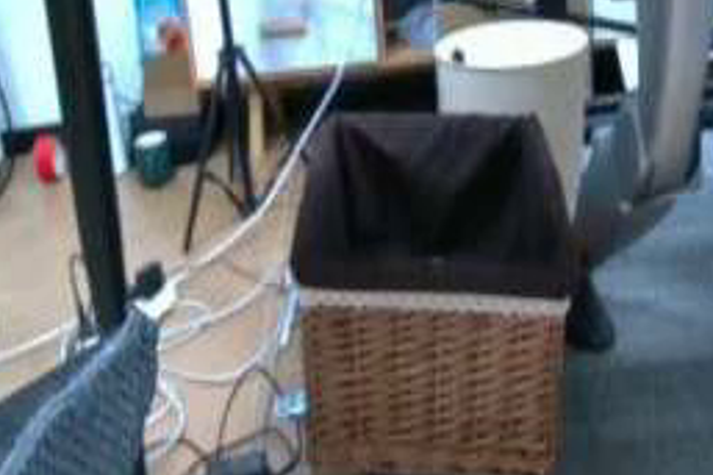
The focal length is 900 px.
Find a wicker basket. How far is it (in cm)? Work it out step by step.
Pixel: (434, 381)
Edges: (301, 291), (567, 303)
Size in pixels = sqrt((567 - 301)^2 + (303 - 291)^2) = 266 px
Actual size: about 29.3 cm
Distance from the camera = focal length * actual size / size in pixels = 900 * 29.3 / 266 = 99.1 cm
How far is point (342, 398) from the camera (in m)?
1.033
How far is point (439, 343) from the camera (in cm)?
100.6
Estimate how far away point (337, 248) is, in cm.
106.5
